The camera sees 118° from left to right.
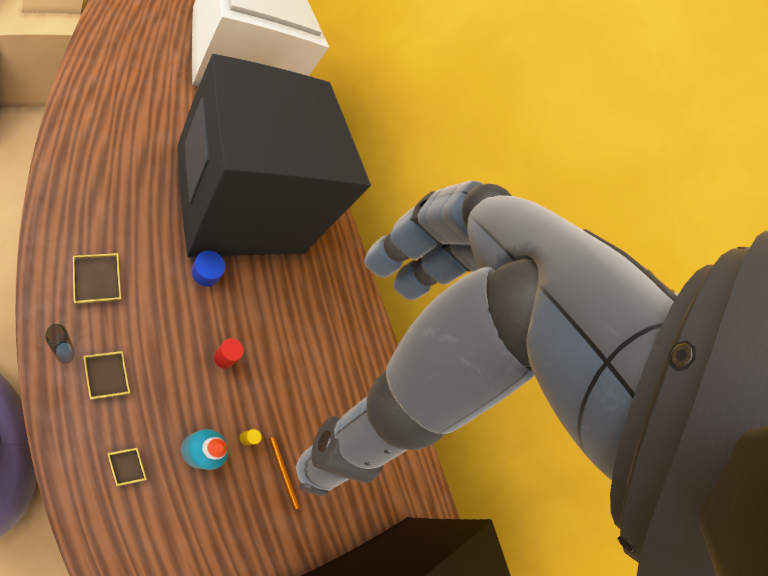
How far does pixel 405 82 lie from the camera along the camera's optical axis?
1104 mm

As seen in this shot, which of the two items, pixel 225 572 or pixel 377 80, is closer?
pixel 225 572

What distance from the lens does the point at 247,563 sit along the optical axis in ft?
1.372

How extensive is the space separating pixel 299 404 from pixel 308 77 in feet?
1.911

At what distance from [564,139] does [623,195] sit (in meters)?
0.195

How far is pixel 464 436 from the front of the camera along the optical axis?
1.037 meters

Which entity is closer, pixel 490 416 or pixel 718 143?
pixel 718 143

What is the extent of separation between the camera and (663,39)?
53.1 cm

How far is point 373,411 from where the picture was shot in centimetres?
8.9

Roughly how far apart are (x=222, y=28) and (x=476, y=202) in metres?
0.815

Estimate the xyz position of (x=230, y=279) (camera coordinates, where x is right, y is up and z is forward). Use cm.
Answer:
(-26.5, 1.5, 60.9)

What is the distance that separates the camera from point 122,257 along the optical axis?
19.52 inches

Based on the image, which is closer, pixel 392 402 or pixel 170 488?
pixel 392 402

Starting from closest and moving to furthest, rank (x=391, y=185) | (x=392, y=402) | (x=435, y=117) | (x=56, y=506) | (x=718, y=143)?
1. (x=392, y=402)
2. (x=56, y=506)
3. (x=718, y=143)
4. (x=435, y=117)
5. (x=391, y=185)

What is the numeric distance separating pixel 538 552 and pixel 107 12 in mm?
1957

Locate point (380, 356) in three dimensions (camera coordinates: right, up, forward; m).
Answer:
(-0.007, -0.138, 0.744)

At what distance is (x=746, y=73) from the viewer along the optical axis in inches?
16.16

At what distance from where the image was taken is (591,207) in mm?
734

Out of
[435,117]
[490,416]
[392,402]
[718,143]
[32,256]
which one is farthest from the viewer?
[435,117]

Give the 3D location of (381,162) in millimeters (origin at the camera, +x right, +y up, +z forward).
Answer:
(-8, 423, 1215)

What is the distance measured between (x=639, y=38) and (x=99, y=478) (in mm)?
1276

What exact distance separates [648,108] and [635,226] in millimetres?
266

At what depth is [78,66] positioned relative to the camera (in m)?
0.530
